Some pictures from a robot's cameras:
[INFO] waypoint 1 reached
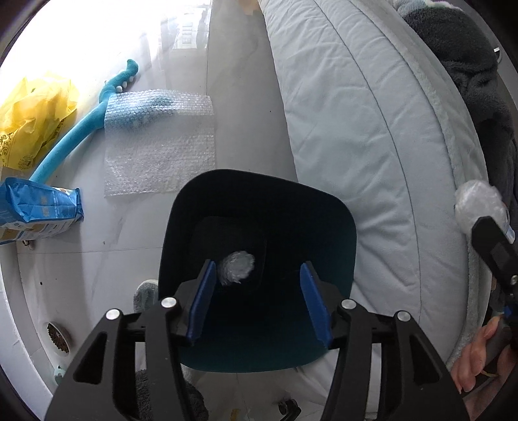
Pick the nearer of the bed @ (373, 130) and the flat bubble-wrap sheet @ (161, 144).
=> The bed.
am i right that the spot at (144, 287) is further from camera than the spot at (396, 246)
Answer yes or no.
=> Yes.
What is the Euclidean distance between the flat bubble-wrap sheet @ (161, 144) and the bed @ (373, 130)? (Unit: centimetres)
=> 45.2 centimetres.
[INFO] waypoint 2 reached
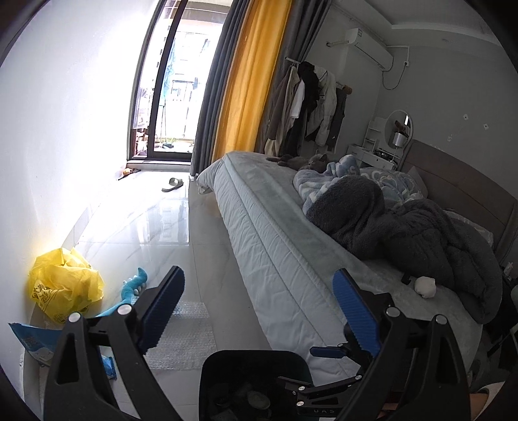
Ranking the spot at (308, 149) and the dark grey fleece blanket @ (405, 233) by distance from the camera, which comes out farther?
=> The spot at (308, 149).
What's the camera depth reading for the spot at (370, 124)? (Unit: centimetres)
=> 223.5 centimetres.
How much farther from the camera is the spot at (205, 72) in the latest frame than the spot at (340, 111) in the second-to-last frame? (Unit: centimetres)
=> 143.6 centimetres.
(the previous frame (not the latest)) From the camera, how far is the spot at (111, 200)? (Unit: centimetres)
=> 38.4 centimetres.
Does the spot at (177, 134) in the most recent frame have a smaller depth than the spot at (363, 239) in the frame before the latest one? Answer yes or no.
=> No.
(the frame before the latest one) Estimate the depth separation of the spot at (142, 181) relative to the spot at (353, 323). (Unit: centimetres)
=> 34.9 centimetres.
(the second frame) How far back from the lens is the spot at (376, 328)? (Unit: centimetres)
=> 6.3 centimetres.
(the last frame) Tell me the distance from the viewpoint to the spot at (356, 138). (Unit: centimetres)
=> 233.2 centimetres.
